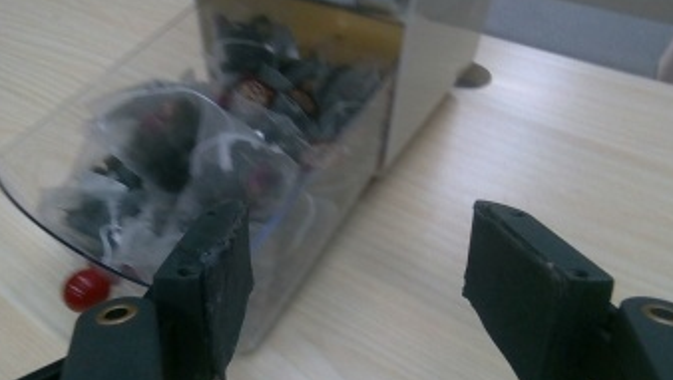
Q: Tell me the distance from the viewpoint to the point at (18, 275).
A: About 201 millimeters from the camera.
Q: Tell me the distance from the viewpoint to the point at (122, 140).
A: About 202 millimeters from the camera.
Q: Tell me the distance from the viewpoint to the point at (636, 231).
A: About 244 millimeters from the camera.
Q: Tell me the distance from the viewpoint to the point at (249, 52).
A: About 220 millimeters from the camera.
